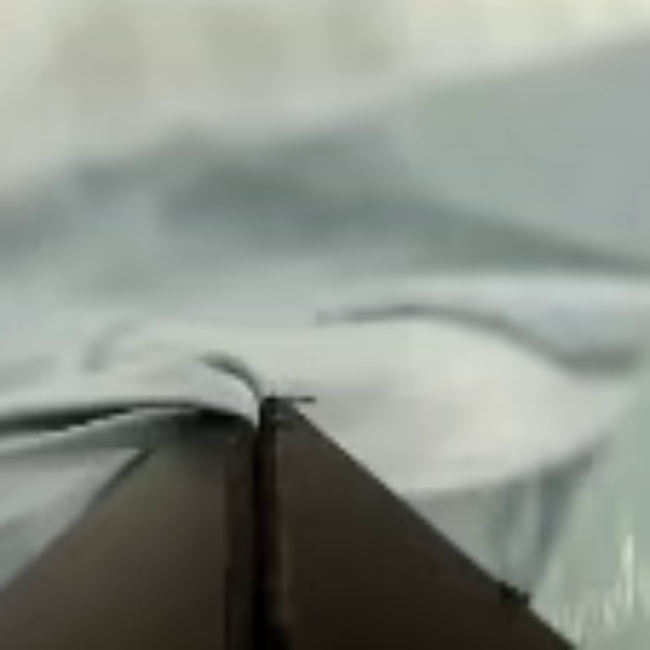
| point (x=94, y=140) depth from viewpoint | 20.3 in |
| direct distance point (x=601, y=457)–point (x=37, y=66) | 12.9 in |
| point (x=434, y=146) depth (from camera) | 25.0 in |
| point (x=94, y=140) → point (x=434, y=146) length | 7.2 in |
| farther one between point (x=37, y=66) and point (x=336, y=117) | point (x=336, y=117) |
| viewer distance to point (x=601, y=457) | 26.1 in |
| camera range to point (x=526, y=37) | 27.6 in |
